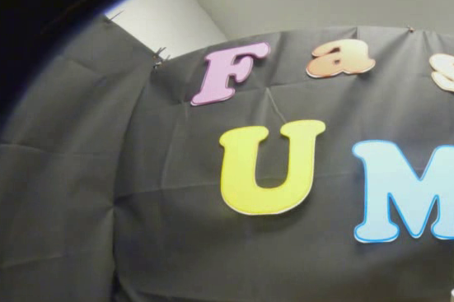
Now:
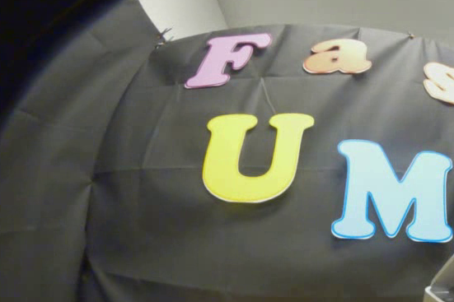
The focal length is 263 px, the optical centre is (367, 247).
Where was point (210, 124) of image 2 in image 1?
[222, 139]
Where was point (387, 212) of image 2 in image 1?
[410, 212]
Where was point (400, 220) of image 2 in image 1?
[423, 219]
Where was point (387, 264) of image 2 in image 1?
[415, 265]
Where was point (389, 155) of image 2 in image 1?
[406, 153]
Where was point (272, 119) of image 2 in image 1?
[283, 128]
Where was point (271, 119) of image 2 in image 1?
[282, 128]
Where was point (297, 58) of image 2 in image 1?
[298, 63]
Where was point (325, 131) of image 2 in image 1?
[338, 135]
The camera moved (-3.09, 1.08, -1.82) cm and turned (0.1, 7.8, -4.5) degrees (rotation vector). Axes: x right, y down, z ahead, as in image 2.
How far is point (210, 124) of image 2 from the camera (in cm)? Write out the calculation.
In image 1: (222, 139)
Lens distortion: too large to triangulate
Depth by eye ≈ 70.8 cm
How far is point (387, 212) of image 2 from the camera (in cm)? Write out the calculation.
In image 1: (410, 212)
Lens distortion: too large to triangulate
Depth by eye ≈ 82.0 cm
